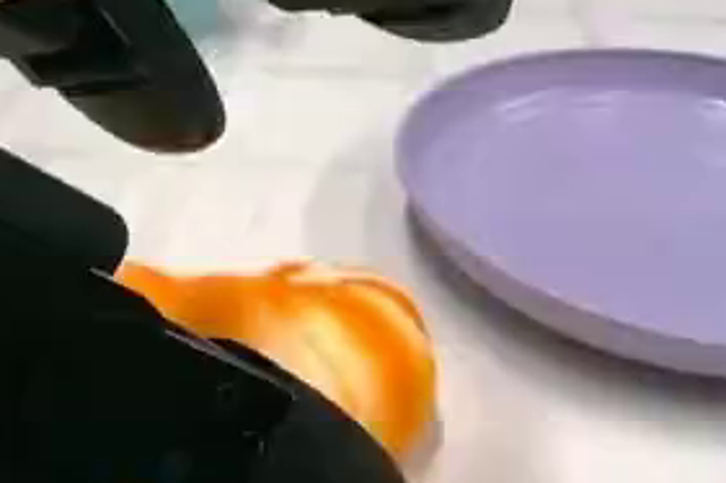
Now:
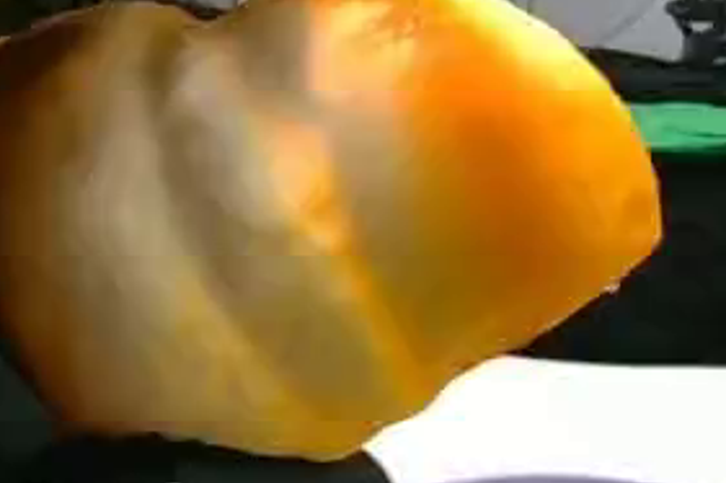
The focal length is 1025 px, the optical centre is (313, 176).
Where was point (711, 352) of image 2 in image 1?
out of view
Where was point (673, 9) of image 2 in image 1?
out of view
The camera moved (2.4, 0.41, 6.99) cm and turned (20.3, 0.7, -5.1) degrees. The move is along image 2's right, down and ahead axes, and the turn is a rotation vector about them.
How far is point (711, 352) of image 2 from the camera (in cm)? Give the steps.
In image 1: out of view, so can't triangulate
Depth by eye ≈ 78.4 cm
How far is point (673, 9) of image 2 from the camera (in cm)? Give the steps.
In image 1: out of view, so can't triangulate
Depth by eye ≈ 122.4 cm
